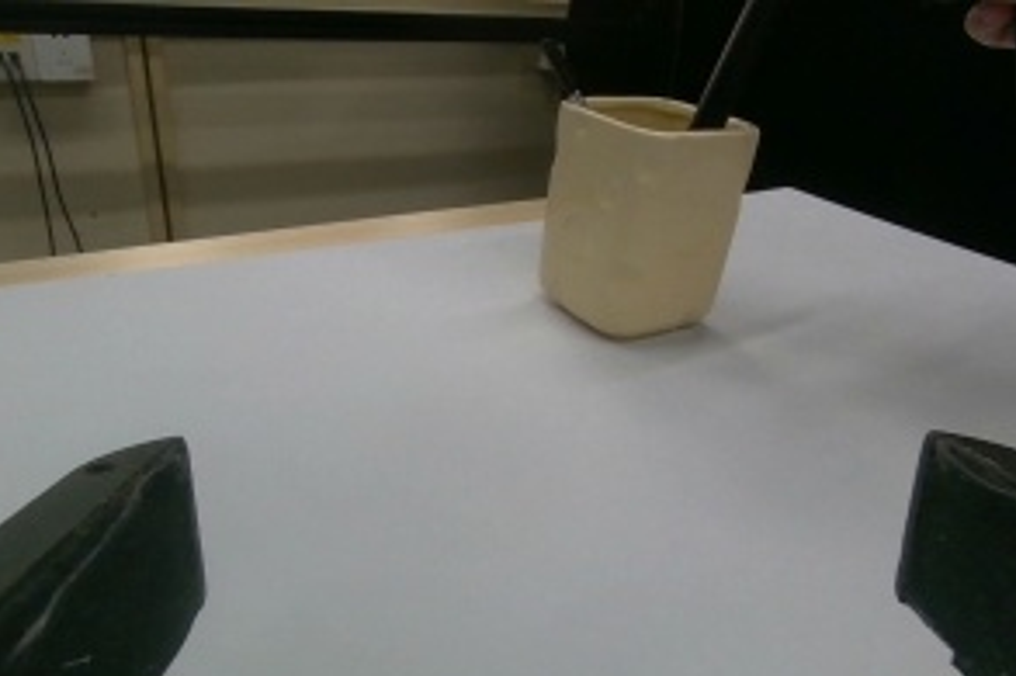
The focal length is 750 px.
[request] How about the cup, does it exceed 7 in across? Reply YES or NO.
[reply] NO
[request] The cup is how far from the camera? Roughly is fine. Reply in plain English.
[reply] It's about 14 in away.
